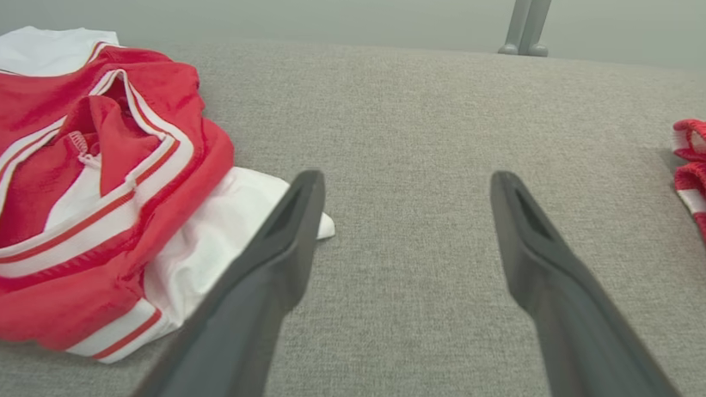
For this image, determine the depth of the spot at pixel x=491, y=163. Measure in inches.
10.6 in
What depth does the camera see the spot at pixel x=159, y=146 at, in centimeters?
22.1 cm
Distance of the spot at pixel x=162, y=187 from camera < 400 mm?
yes
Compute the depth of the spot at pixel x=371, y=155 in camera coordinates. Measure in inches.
10.7 in
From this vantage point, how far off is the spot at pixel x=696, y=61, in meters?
0.774 m
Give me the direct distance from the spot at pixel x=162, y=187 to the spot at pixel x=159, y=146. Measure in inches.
0.9 in
